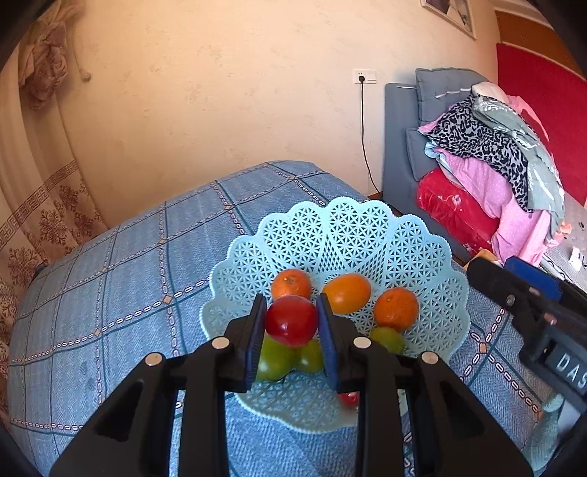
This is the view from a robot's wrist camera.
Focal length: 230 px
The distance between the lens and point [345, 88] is 100.1 centimetres.
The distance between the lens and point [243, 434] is 13.1 centimetres.
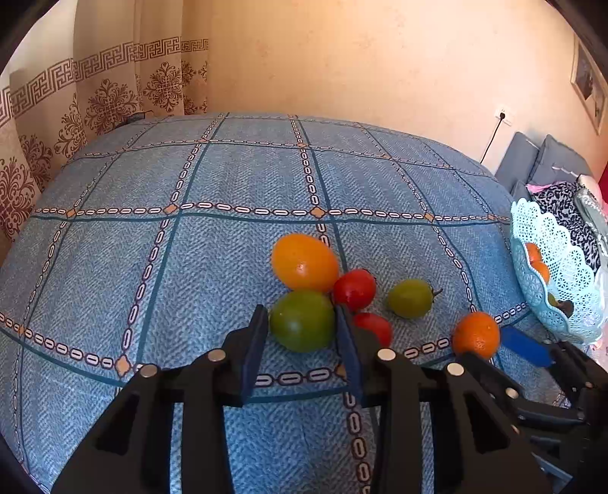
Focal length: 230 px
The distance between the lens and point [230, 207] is 18.5 centimetres.
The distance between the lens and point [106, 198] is 16.8 centimetres.
